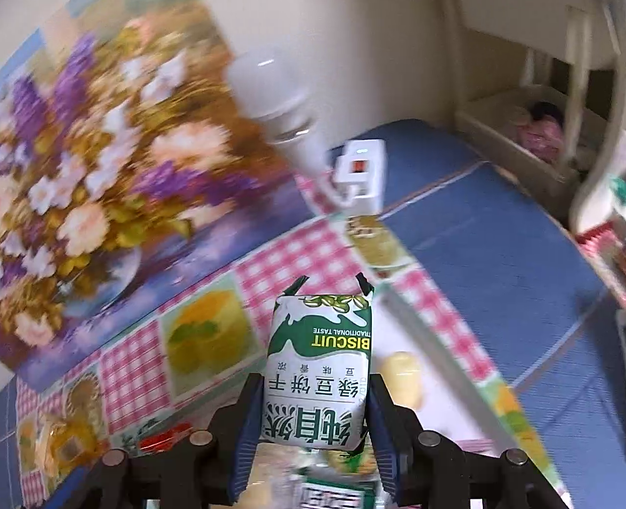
How far off is the surface at (68, 297) from whoever took this picture? Tell me briefly.
Looking through the camera, the surface at (68, 297) is about 30.0 cm away.

i need the depth for the surface at (328, 419)
Tell me briefly.
Seen from the camera, the surface at (328, 419) lies at a depth of 9.7 cm.

Depth estimate for the surface at (299, 152), please. Tell me briefly.
The surface at (299, 152) lies at roughly 19.3 cm from the camera.

